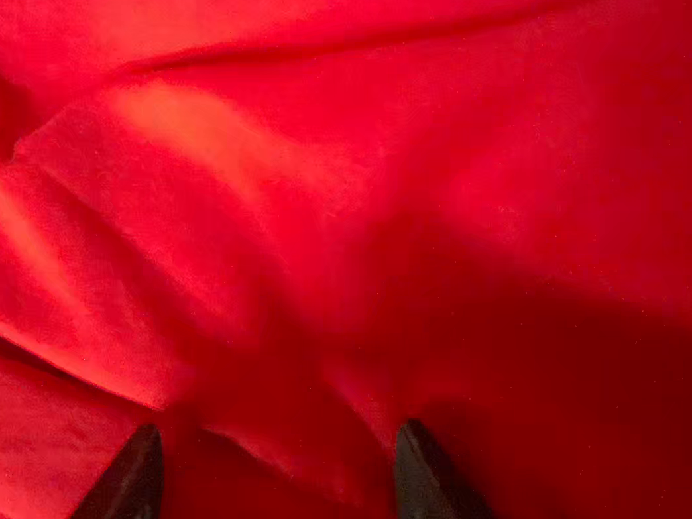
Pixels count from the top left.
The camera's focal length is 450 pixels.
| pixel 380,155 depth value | 94 millimeters. |
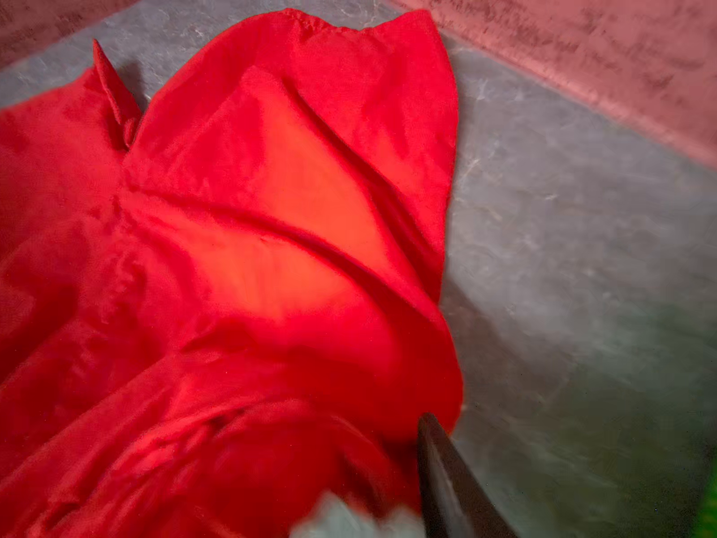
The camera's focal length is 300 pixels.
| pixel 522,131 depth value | 282 millimeters. |
